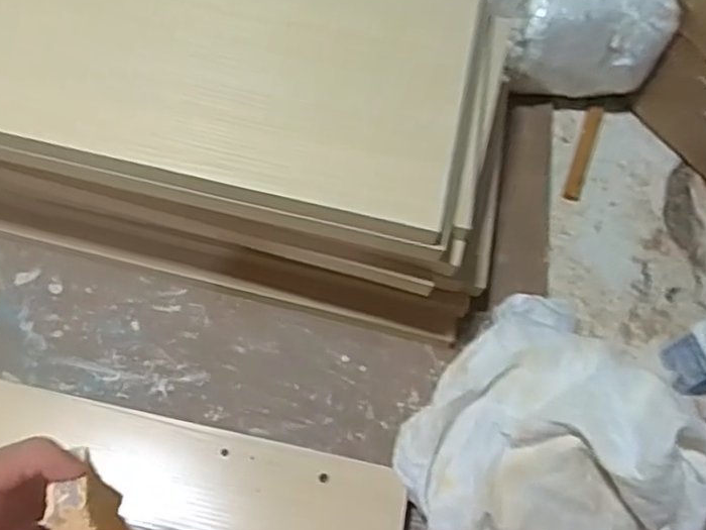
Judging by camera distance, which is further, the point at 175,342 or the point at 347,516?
the point at 175,342

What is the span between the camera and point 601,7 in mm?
563

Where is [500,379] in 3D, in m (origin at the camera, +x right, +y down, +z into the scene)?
(0.089, 0.072, 0.455)

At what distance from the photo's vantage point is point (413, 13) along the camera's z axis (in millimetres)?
484

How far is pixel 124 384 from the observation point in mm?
473

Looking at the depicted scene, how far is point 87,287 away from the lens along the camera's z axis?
1.652 feet

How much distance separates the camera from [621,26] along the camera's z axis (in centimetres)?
57.5

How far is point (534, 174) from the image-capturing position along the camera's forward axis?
24.53 inches

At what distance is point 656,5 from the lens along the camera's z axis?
1.890ft

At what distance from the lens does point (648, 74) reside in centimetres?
63.1

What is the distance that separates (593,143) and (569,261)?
12.2 cm

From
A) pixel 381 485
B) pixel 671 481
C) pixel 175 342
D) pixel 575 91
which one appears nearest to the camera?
pixel 671 481

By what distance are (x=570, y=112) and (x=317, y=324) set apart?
316 mm

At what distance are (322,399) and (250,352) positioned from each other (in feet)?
0.200

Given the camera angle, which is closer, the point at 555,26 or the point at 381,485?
the point at 381,485

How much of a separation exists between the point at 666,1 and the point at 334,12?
255 mm

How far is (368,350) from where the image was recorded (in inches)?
20.37

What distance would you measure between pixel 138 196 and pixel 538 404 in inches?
14.22

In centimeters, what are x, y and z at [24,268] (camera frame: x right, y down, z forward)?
(-25.1, 0.2, 50.1)

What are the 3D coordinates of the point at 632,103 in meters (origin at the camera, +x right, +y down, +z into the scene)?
(0.241, -0.141, 0.670)

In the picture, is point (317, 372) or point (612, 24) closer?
point (317, 372)

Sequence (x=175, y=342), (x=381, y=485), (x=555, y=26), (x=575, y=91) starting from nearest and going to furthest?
(x=381, y=485) < (x=175, y=342) < (x=555, y=26) < (x=575, y=91)

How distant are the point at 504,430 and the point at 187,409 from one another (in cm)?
20.9
